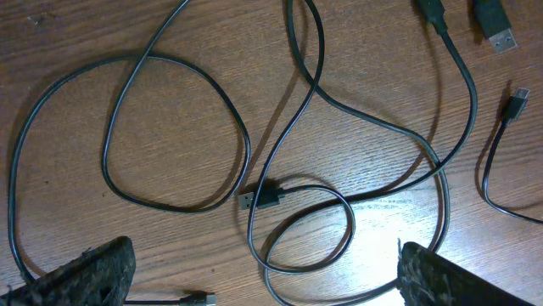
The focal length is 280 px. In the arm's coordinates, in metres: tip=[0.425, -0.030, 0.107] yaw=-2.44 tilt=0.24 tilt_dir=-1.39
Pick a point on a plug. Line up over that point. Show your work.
Plug: at (490, 16)
Going straight down, the gripper lands at: (251, 166)
Error right in the picture ≈ 0.166 m
Error up in the picture ≈ 0.106 m
Picture right, in the arm's axes = (cos(yaw), sin(yaw)) = (cos(-2.44), sin(-2.44)) = (-0.764, -0.645)
Picture up, in the arm's axes = (-sin(yaw), cos(yaw)) = (0.645, -0.764)
Move = error right * picture right + error up * picture up = 0.166 * (-0.764, -0.645) + 0.106 * (0.645, -0.764) = (-0.058, -0.188) m
New position = tip + move = (0.425, -0.030) + (-0.058, -0.188) = (0.367, -0.218) m
Length of the move = sqrt((-0.058)^2 + (-0.188)^2) = 0.197 m
Lined up before the move (within 0.02 m)? 0.197 >= 0.02, so no
